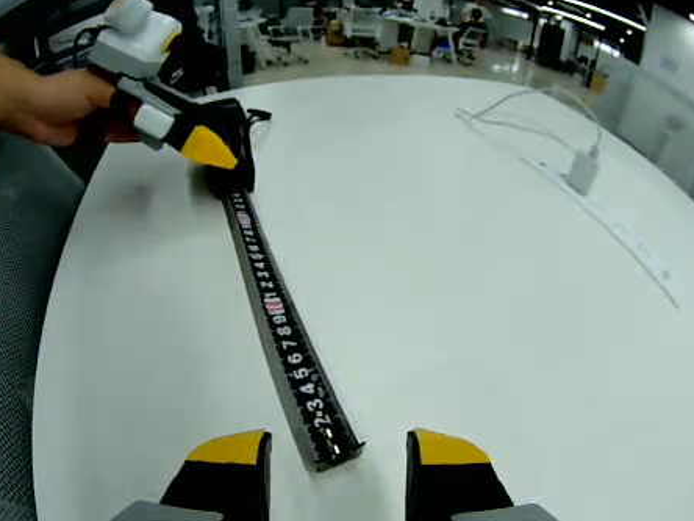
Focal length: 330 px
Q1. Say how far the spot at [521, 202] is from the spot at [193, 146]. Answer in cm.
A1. 31.9 centimeters

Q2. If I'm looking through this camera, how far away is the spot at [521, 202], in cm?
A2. 30.7 centimeters

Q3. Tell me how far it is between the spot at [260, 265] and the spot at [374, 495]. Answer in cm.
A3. 16.6 centimeters

